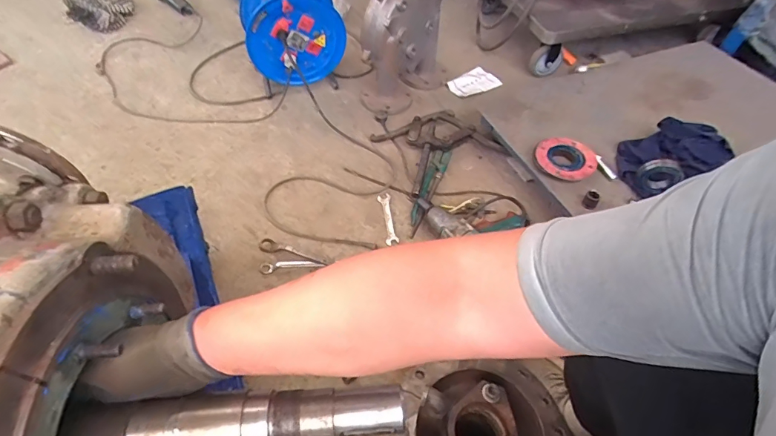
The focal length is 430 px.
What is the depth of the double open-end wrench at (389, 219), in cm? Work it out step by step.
Edge pixels: (382, 193), (393, 245)
Physical size across the line of sight ≈ 14.1 cm
Size in pixels = √((393 − 382)² + (245 − 193)²) = 53 px
Distance = focal length × physical size ÷ size in pixels = 430 × 14.1 ÷ 53 = 114.4 cm
